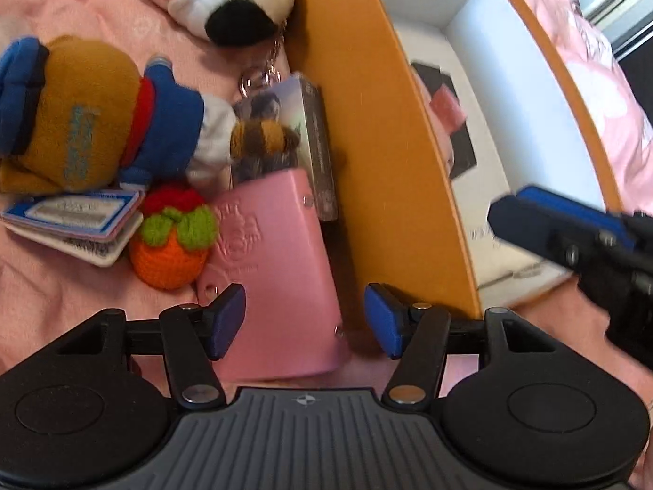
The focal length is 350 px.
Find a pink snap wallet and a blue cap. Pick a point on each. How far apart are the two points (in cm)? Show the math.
Pink snap wallet: at (275, 265), depth ≈ 16.4 cm
Blue cap: at (15, 93), depth ≈ 8.9 cm
Offset across the image ≈ 11.3 cm
Depth offset = 16.4 − 8.9 = 7.5 cm
Straight-line distance = √(offset across the image² + depth offset²) = √(11.3² + 7.5²) = 13.6 cm
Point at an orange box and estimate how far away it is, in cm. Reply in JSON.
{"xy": [364, 105], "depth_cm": 16.3}
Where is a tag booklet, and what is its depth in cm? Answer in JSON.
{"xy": [72, 223], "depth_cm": 11.4}
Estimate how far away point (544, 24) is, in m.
0.334
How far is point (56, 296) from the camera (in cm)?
11.6
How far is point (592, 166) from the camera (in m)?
0.216
